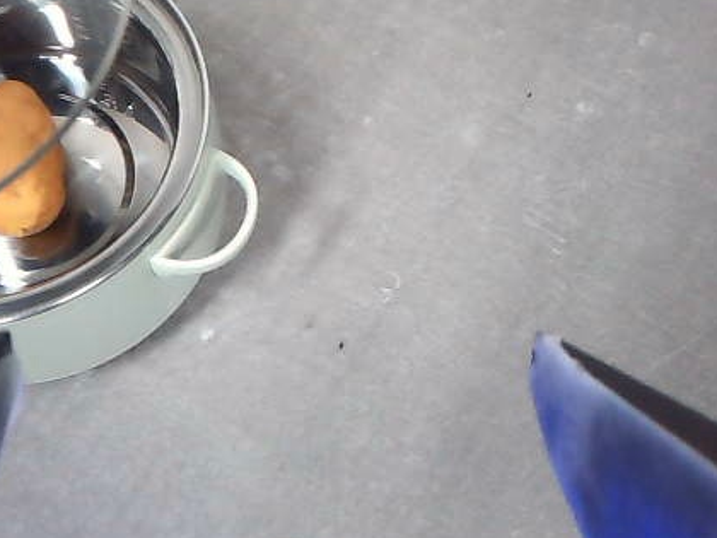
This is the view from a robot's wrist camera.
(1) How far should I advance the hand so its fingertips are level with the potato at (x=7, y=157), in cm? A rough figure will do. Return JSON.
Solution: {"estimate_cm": 29}
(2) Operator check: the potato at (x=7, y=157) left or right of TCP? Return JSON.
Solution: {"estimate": "left"}
